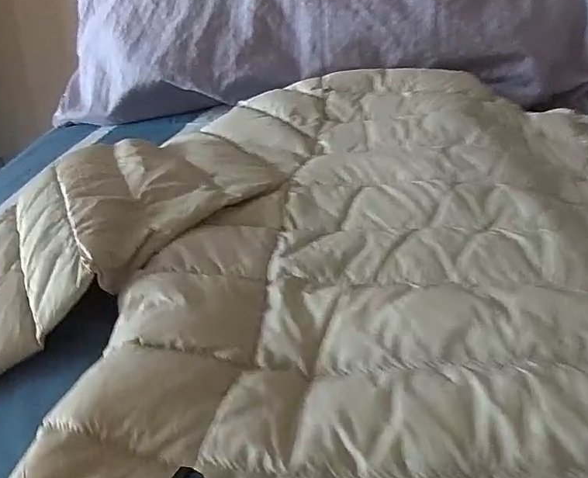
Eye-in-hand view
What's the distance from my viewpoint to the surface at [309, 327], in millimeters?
Somewhere near 180 mm.
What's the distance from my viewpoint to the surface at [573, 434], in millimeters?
Somewhere near 120 mm.
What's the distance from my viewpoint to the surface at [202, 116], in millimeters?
Somewhere near 472 mm.
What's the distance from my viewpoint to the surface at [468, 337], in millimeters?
Somewhere near 160 mm.
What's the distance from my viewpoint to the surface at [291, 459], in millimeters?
Somewhere near 134 mm.
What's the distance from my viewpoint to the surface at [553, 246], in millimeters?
Somewhere near 199 mm.
